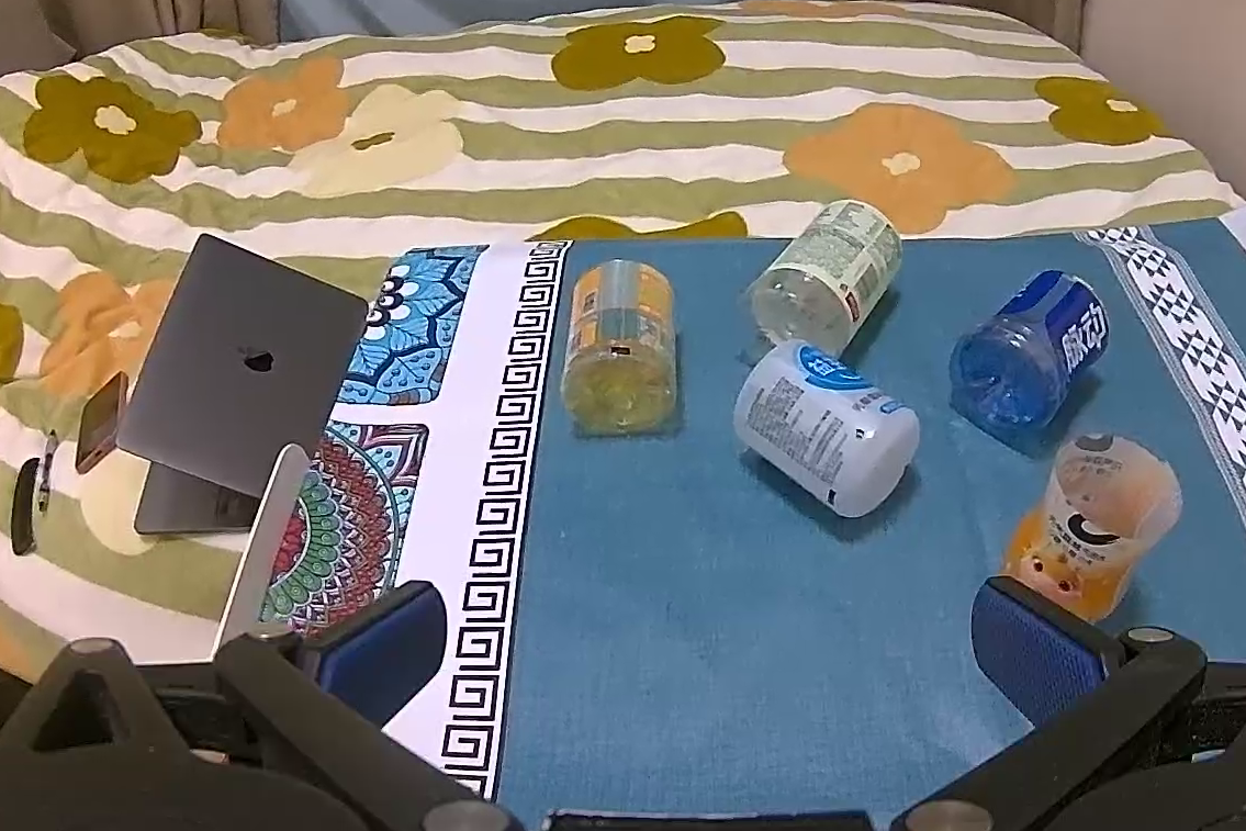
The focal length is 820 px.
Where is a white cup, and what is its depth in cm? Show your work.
Pixel: (822, 430)
Endpoints: (790, 479), (860, 375)
Size in the image = √((860 - 790)² + (479 - 375)²) = 125 px
Actual size ≈ 5.9 cm
Distance from the camera = focal length × actual size / size in the image = 820 × 5.9 / 125 = 38.7 cm
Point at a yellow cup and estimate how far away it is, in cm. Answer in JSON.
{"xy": [621, 348], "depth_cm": 40.4}
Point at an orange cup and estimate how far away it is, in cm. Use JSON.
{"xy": [1097, 518], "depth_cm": 29.0}
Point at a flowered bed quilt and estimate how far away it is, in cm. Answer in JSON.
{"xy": [506, 123], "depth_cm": 104.9}
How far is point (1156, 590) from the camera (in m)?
0.360
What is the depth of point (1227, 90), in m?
1.046
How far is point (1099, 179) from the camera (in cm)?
92.3
